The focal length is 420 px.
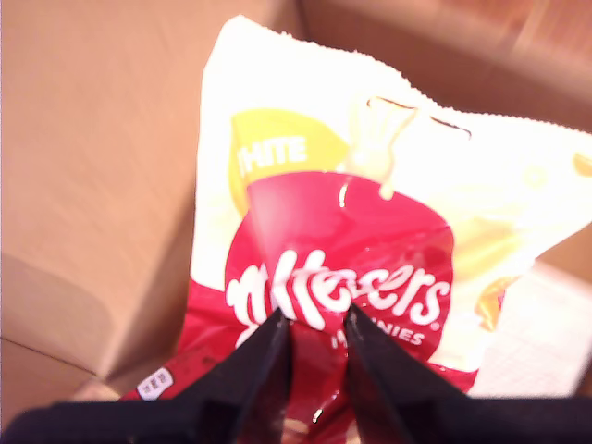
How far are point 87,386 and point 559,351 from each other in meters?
0.216

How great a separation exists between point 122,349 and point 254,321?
0.092 meters

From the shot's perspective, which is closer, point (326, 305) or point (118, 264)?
point (326, 305)

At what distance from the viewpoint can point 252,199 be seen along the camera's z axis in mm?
122

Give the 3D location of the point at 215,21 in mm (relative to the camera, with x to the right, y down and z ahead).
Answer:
(-35, -84, 172)

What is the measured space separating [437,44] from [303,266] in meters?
0.163

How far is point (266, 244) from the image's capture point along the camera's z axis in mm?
121

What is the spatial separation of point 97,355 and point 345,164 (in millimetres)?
137

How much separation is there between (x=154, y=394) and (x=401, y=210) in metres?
0.090

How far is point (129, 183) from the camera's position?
0.175 metres

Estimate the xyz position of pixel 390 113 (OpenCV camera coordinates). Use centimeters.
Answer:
(2.5, -3.2, 11.7)

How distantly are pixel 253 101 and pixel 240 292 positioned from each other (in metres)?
0.056

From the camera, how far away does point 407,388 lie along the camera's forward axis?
3.20 inches

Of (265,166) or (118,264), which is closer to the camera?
(265,166)

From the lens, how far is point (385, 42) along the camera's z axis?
0.223 m

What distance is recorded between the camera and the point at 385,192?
0.118 meters

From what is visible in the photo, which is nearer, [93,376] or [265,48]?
[265,48]

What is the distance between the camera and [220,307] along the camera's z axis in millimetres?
127

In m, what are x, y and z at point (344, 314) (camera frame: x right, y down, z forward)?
(0.012, 0.025, 0.121)

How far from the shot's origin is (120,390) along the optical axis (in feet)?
0.593

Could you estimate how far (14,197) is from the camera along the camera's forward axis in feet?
0.551
